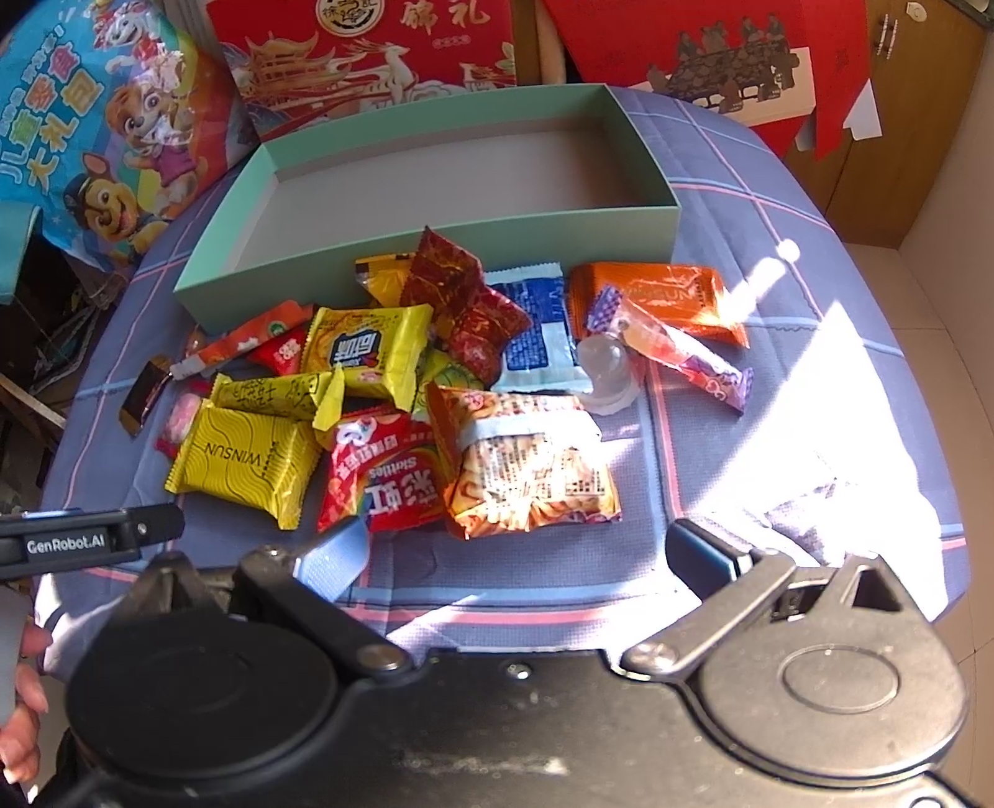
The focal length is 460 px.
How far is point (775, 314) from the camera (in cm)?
28.7
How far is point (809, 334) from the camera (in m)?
0.279
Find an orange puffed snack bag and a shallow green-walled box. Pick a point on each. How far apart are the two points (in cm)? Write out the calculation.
Orange puffed snack bag: at (522, 461), depth: about 20.0 cm
Shallow green-walled box: at (526, 175), depth: about 38.4 cm
Gap across the image: about 23.6 cm
Depth gap = 38.4 - 20.0 = 18.4 cm
Straight-line distance = sqrt(gap across the image^2 + depth gap^2) = sqrt(23.6^2 + 18.4^2) = 29.9 cm
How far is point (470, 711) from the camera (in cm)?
4.7
